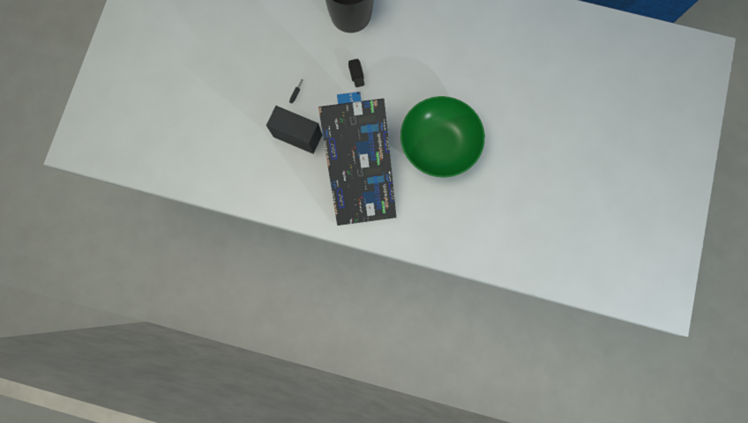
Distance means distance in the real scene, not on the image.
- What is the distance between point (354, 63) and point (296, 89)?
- About 11 cm
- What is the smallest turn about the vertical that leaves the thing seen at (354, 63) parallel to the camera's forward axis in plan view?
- About 14°
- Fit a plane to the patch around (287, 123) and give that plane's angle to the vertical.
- About 90°
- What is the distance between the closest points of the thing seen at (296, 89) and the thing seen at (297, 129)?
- About 3 cm
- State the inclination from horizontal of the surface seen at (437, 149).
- About 0°
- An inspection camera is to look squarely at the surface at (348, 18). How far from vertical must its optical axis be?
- About 88°
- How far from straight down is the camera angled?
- About 10°
